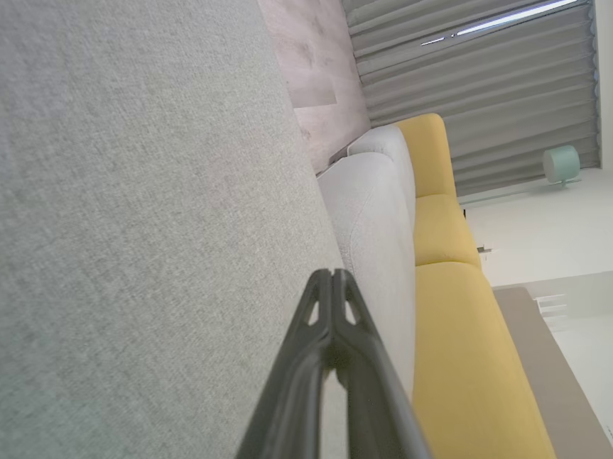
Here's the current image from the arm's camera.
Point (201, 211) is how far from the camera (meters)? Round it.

0.18

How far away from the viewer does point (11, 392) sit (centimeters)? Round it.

10

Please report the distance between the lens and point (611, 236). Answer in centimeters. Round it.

195

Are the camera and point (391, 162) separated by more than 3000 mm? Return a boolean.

false

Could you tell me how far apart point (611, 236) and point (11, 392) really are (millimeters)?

2677

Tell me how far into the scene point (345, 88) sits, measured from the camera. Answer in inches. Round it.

102

